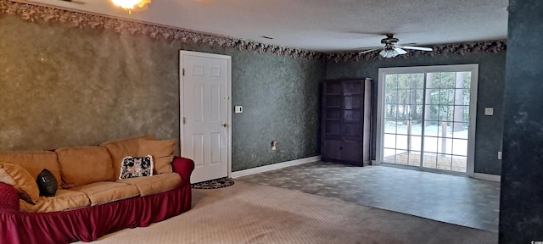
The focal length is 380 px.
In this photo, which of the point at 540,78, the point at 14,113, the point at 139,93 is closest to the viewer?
the point at 540,78

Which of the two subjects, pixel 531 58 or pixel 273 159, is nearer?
pixel 531 58

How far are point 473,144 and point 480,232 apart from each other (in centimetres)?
326

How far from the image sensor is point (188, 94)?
18.7 feet

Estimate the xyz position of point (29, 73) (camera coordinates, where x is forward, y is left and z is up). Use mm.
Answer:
(4113, 2642, 532)

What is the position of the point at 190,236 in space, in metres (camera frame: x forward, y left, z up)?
(3.59, 0.77, -1.09)

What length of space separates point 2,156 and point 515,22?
419 centimetres

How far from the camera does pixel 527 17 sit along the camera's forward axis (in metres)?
1.34

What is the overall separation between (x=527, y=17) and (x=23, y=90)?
14.8ft

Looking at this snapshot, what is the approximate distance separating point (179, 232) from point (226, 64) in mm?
3216

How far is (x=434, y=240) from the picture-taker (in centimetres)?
355

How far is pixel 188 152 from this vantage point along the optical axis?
576 cm

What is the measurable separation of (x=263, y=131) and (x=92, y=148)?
330 centimetres

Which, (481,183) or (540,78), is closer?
(540,78)

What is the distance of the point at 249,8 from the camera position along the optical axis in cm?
418

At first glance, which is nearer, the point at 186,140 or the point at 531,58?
the point at 531,58

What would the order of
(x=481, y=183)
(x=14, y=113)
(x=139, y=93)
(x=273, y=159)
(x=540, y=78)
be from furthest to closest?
(x=273, y=159), (x=481, y=183), (x=139, y=93), (x=14, y=113), (x=540, y=78)

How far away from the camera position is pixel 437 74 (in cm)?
696

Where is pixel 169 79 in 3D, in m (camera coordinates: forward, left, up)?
(5.45, 1.48, 0.62)

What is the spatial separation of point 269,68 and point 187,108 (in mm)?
1993

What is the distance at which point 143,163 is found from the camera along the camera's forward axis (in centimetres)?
441

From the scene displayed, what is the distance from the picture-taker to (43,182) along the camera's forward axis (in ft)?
11.5

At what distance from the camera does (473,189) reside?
568 cm
